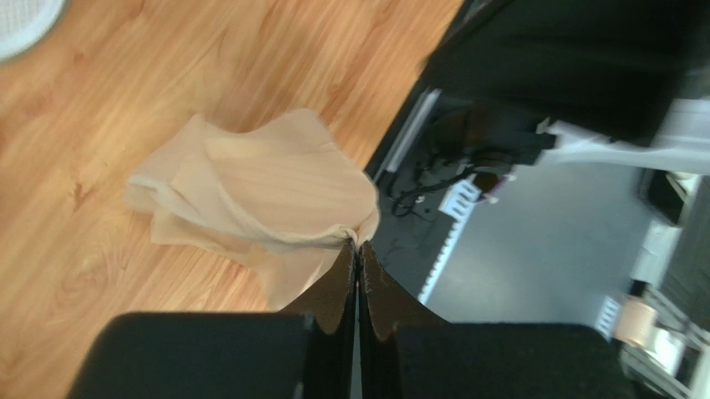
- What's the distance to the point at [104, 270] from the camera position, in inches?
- 11.9 inches from the camera.
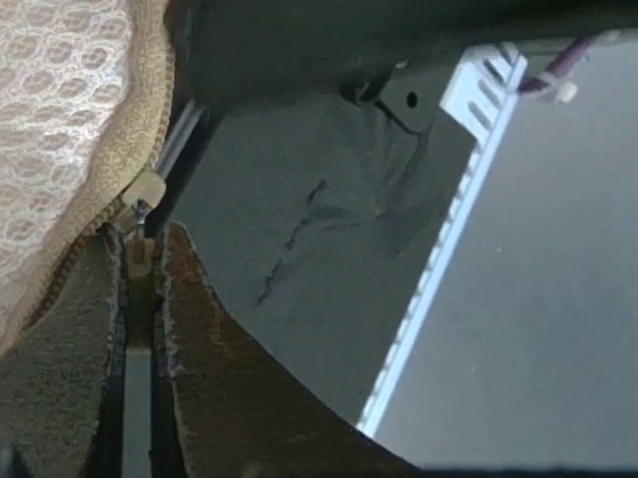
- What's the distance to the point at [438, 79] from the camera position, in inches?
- 16.2 inches from the camera.
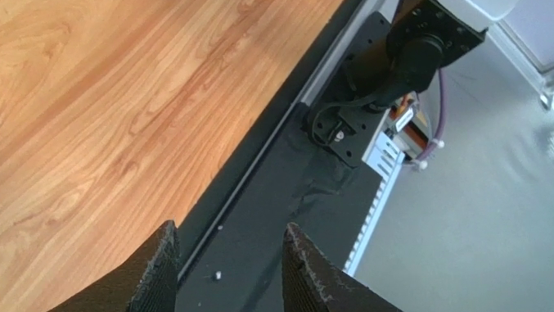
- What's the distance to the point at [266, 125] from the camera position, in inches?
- 19.2 inches from the camera.
